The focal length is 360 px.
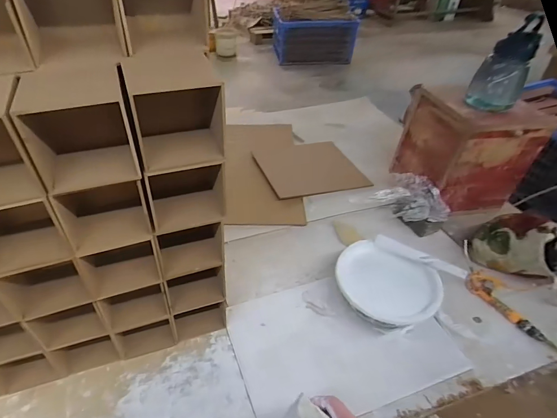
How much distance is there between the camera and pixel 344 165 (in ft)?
4.24

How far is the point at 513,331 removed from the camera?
86.4 cm

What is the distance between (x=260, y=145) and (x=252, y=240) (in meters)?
0.54

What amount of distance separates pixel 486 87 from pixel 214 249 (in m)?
0.80

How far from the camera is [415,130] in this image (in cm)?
110.9

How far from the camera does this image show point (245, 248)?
3.087 ft

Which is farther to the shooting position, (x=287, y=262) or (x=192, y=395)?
(x=287, y=262)

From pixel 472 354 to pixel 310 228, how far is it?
47.0 centimetres

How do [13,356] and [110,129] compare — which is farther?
[13,356]

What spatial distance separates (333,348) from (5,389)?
0.67 m

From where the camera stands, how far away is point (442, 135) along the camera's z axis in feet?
3.23

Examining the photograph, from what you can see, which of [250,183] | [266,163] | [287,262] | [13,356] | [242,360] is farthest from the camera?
[266,163]

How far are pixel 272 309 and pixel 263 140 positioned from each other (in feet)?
2.47

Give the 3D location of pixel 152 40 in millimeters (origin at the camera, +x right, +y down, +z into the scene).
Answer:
(-196, -260, 539)

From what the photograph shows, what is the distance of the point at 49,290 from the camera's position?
536mm

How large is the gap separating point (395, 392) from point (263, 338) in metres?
0.30

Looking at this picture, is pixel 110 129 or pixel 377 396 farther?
pixel 377 396

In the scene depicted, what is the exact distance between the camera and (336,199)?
1144 mm

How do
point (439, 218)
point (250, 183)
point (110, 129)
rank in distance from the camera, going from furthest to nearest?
point (250, 183)
point (439, 218)
point (110, 129)

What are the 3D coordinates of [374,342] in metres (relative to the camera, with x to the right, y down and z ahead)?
(0.211, 0.296, 0.818)

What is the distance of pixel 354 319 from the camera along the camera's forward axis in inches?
32.04

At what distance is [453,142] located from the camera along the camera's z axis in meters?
0.95

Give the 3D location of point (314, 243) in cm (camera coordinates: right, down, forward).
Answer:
(9.8, 9.6, 101.1)
